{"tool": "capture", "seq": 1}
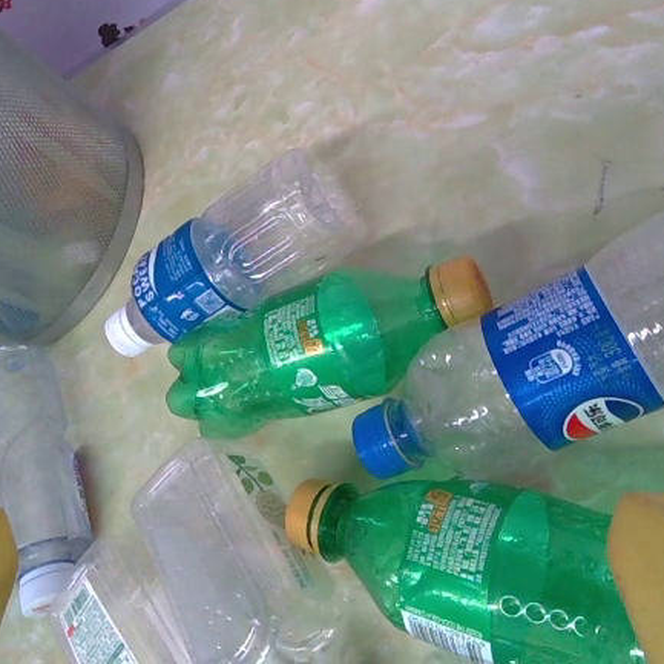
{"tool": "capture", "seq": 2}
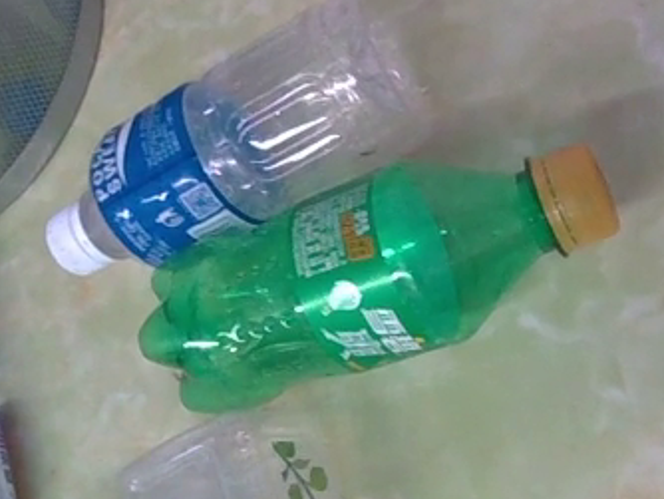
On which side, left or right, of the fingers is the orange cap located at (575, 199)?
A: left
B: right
B
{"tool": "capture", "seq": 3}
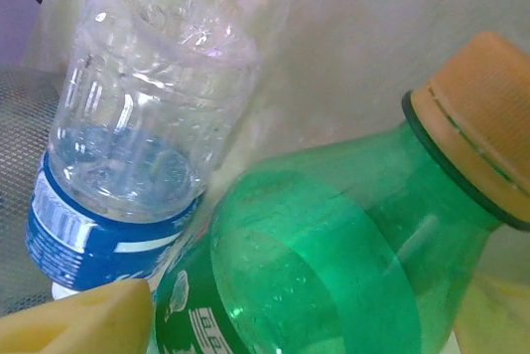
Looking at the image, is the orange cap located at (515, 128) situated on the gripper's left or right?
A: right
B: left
A
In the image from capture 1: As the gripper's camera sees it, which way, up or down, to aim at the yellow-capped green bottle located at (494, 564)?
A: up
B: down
B
